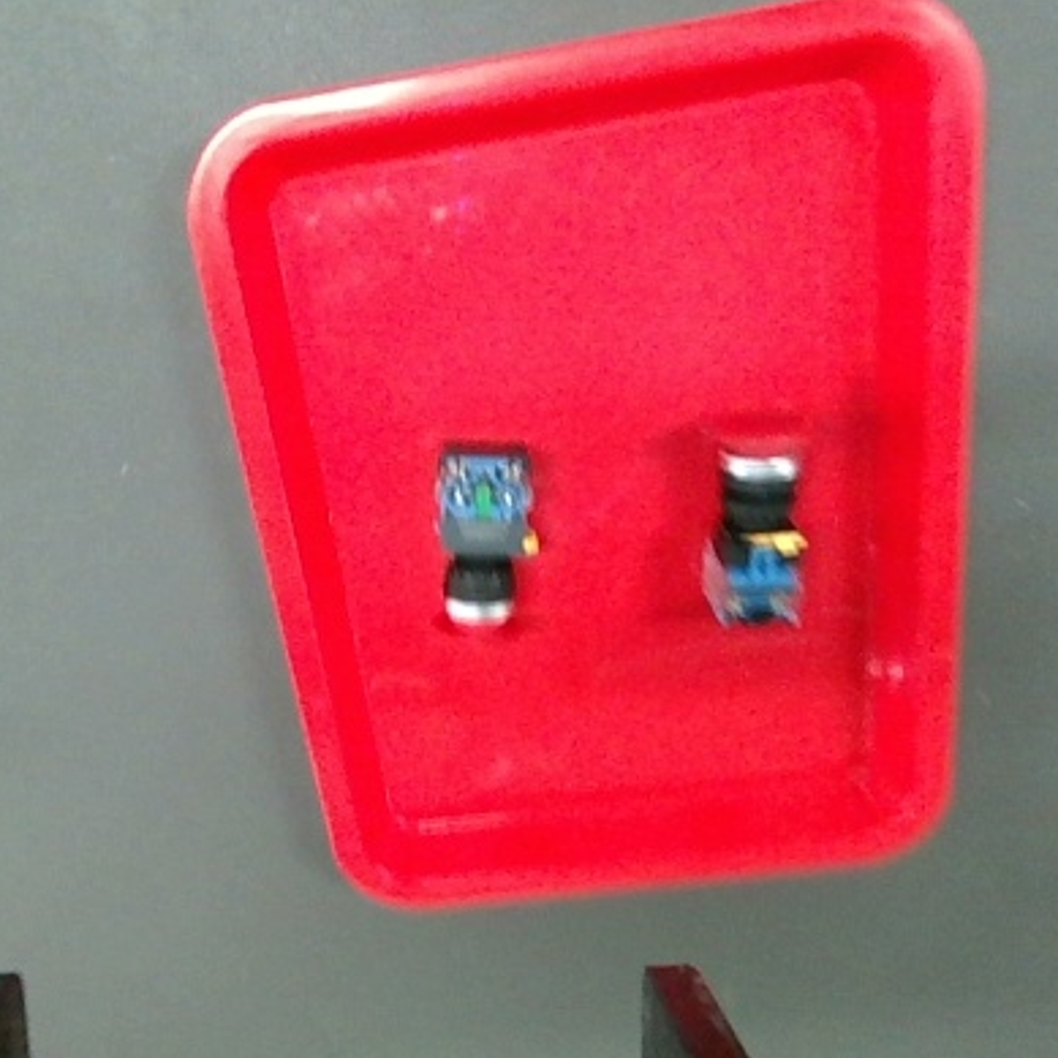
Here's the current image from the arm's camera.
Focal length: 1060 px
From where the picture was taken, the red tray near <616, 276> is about 393 millimetres away.
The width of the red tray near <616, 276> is 270 millimetres.
